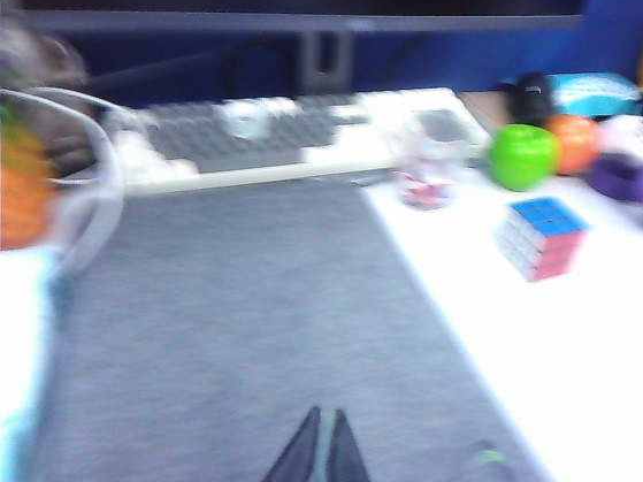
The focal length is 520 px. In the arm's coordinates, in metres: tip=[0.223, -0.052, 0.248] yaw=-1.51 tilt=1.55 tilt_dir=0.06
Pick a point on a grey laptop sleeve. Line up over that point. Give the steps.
Grey laptop sleeve: pixel (231, 322)
Spot straight below the gripper: below the picture
Gap right in the picture ≈ -0.089 m
Gap up in the picture ≈ 0.231 m
Picture right, in the arm's axes = (cos(yaw), sin(yaw)) = (cos(-1.51), sin(-1.51)) = (0.061, -0.998)
Picture up, in the arm's axes = (-sin(yaw), cos(yaw)) = (0.998, 0.061)
Move = gap right × picture right + gap up × picture up = -0.089 × (0.061, -0.998) + 0.231 × (0.998, 0.061) = (0.225, 0.103) m
Goal = tip + move = (0.223, -0.052) + (0.225, 0.103) = (0.448, 0.051) m
Distance to move = √(0.225² + 0.103²) = 0.247 m
Lined up before moving (within 0.02 m)? 0.247 ≥ 0.02, so no
